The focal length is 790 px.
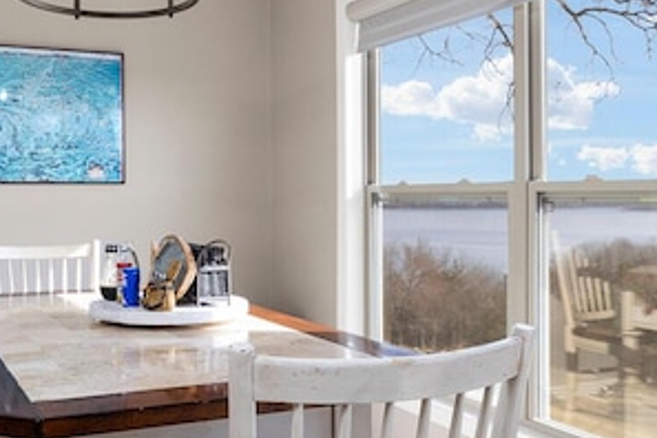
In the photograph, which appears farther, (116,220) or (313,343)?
(116,220)

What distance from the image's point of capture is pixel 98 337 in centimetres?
193

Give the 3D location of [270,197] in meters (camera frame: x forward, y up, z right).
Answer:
(4.11, 0.11, -0.31)

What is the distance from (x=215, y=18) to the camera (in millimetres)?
3962

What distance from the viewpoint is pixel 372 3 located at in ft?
10.7

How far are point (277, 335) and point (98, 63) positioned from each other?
2.14 metres

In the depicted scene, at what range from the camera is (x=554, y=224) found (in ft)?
8.76

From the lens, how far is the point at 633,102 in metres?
2.42

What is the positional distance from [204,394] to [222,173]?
106 inches

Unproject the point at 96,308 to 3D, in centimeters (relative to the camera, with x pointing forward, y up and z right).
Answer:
(214, -25, -65)

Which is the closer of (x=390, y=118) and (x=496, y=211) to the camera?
(x=496, y=211)

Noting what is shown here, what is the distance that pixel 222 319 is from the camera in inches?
84.5

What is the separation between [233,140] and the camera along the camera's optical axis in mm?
4021

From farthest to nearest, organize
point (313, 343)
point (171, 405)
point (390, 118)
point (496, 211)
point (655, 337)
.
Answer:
1. point (390, 118)
2. point (496, 211)
3. point (655, 337)
4. point (313, 343)
5. point (171, 405)

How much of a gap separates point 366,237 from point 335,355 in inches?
67.7

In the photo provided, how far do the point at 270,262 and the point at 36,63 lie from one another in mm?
1526

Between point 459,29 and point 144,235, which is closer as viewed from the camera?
point 459,29

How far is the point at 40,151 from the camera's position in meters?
3.51

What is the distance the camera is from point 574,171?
8.47ft

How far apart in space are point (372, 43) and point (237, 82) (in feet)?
3.11

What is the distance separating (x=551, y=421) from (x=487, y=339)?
36cm

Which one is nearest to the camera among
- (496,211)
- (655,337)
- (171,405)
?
(171,405)

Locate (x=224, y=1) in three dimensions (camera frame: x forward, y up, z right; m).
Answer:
(3.99, 1.11, -0.53)
